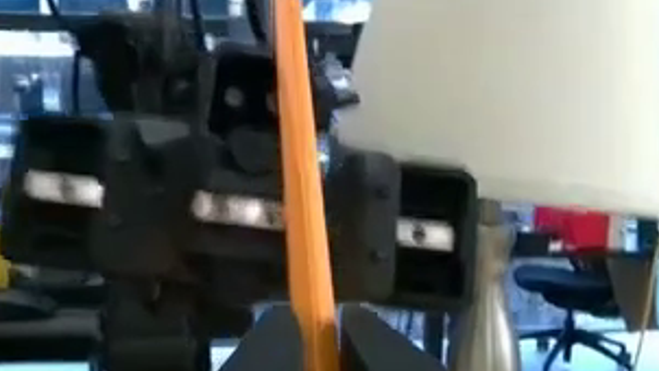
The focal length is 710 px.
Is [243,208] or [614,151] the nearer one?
[243,208]

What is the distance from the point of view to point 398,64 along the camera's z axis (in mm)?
498

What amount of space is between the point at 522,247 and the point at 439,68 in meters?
2.259

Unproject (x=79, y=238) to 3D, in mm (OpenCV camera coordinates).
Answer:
(-97, 21, 267)

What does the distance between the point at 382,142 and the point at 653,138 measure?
17.0 centimetres

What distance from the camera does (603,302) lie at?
3.435 meters

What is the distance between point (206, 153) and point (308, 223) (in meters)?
0.163

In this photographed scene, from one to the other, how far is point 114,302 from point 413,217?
14.14 inches

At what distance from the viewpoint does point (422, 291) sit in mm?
298

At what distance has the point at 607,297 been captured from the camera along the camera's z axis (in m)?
3.439

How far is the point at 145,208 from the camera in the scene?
26.5 centimetres

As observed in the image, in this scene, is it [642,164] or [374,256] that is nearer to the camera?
[374,256]

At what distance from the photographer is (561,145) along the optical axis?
451 mm

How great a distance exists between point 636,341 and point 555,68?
3.740 metres

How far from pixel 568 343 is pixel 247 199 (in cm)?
378.8

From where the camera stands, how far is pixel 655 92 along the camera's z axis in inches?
18.96

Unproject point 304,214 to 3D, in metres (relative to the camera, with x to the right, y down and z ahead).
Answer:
(-0.004, 0.005, 0.113)

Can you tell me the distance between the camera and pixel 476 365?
555mm

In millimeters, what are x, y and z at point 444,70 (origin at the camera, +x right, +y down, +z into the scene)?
(72, -73, 475)

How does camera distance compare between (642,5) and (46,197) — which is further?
(642,5)

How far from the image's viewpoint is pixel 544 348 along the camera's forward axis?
12.534ft
